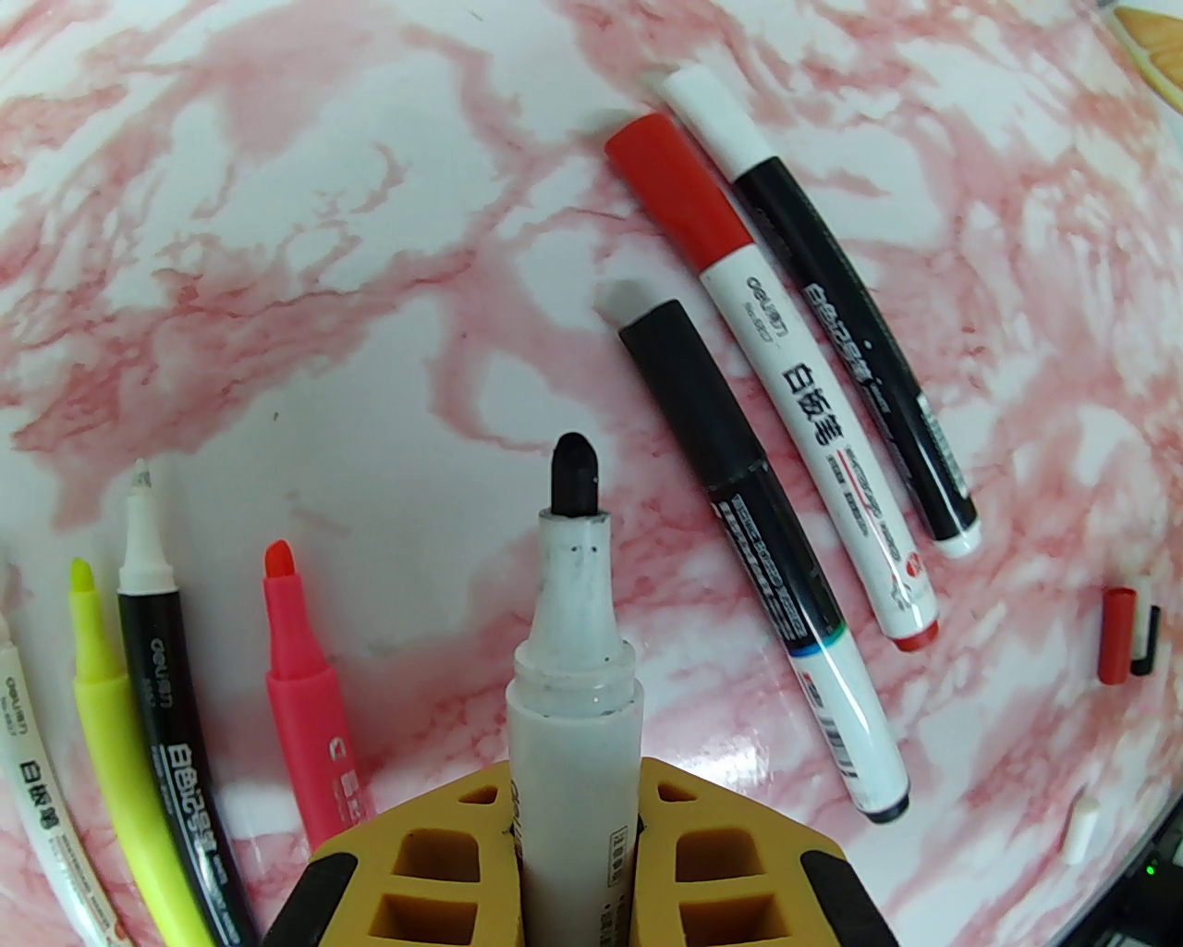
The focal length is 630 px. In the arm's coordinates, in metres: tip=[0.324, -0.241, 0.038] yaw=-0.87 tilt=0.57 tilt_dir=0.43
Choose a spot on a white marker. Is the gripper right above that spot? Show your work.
White marker: pixel (573, 695)
Going straight down, the gripper lands at: (541, 764)
Offset right in the picture ~ -0.003 m
Offset up in the picture ~ 0.022 m
Picture right, in the arm's axes = (cos(yaw), sin(yaw)) = (cos(-0.87), sin(-0.87)) = (0.645, -0.764)
Picture up, in the arm's axes = (-sin(yaw), cos(yaw)) = (0.764, 0.645)
Move = offset right * picture right + offset up * picture up = -0.003 * (0.645, -0.764) + 0.022 * (0.764, 0.645) = (0.015, 0.016) m
Goal = tip + move = (0.324, -0.241) + (0.015, 0.016) = (0.339, -0.225) m
Length of the move = sqrt(0.015**2 + 0.016**2) = 0.022 m
Lined up (within 0.02 m)? 0.022 >= 0.02, so no
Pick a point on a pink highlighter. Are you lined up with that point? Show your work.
Pink highlighter: pixel (301, 682)
Going straight down, the gripper lands at: (541, 764)
Offset right in the picture ~ -0.043 m
Offset up in the picture ~ 0.008 m
Picture right, in the arm's axes = (cos(yaw), sin(yaw)) = (cos(-0.87), sin(-0.87)) = (0.645, -0.764)
Picture up, in the arm's axes = (-sin(yaw), cos(yaw)) = (0.764, 0.645)
Move = offset right * picture right + offset up * picture up = -0.043 * (0.645, -0.764) + 0.008 * (0.764, 0.645) = (-0.022, 0.038) m
Goal = tip + move = (0.324, -0.241) + (-0.022, 0.038) = (0.302, -0.203) m
Length of the move = sqrt((-0.022)**2 + 0.038**2) = 0.044 m
Lined up (within 0.02 m)? 0.044 >= 0.02, so no
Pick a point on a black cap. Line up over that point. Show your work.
Black cap: pixel (688, 386)
Going straight down, the gripper lands at: (541, 764)
Offset right in the picture ~ 0.033 m
Offset up in the picture ~ 0.065 m
Picture right, in the arm's axes = (cos(yaw), sin(yaw)) = (cos(-0.87), sin(-0.87)) = (0.645, -0.764)
Picture up, in the arm's axes = (-sin(yaw), cos(yaw)) = (0.764, 0.645)
Move = offset right * picture right + offset up * picture up = 0.033 * (0.645, -0.764) + 0.065 * (0.764, 0.645) = (0.071, 0.017) m
Goal = tip + move = (0.324, -0.241) + (0.071, 0.017) = (0.395, -0.224) m
Length of the move = sqrt(0.071**2 + 0.017**2) = 0.073 m
Lined up to begin with (within 0.02 m)? 0.073 >= 0.02, so no
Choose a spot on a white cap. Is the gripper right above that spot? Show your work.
White cap: pixel (700, 100)
Going straight down, the gripper lands at: (541, 764)
Offset right in the picture ~ 0.041 m
Offset up in the picture ~ 0.139 m
Picture right, in the arm's axes = (cos(yaw), sin(yaw)) = (cos(-0.87), sin(-0.87)) = (0.645, -0.764)
Picture up, in the arm's axes = (-sin(yaw), cos(yaw)) = (0.764, 0.645)
Move = offset right * picture right + offset up * picture up = 0.041 * (0.645, -0.764) + 0.139 * (0.764, 0.645) = (0.133, 0.058) m
Goal = tip + move = (0.324, -0.241) + (0.133, 0.058) = (0.457, -0.183) m
Length of the move = sqrt(0.133**2 + 0.058**2) = 0.145 m
Lined up (within 0.02 m)? 0.145 >= 0.02, so no
